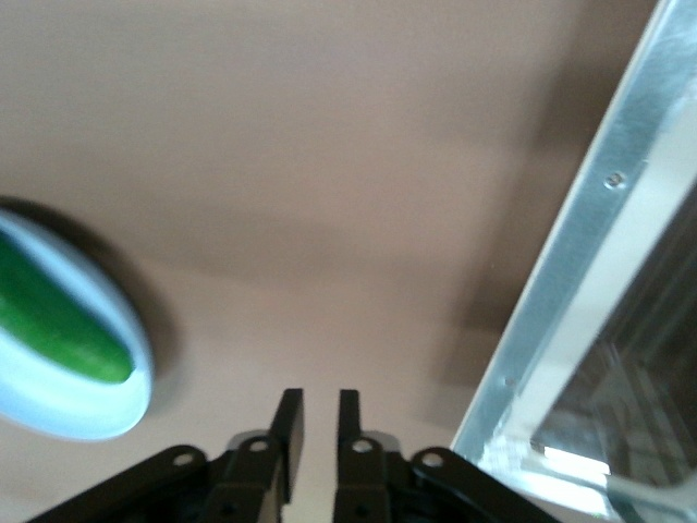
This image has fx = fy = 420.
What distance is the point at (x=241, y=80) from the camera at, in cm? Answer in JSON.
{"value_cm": 21.4}
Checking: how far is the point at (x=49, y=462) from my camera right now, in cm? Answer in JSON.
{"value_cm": 46.9}
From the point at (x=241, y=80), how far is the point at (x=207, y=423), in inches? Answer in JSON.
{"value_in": 11.5}
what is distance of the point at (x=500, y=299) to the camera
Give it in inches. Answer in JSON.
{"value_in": 9.8}
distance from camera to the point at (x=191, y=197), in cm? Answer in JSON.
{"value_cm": 25.5}
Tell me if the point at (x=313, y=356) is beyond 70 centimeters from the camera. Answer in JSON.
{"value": false}
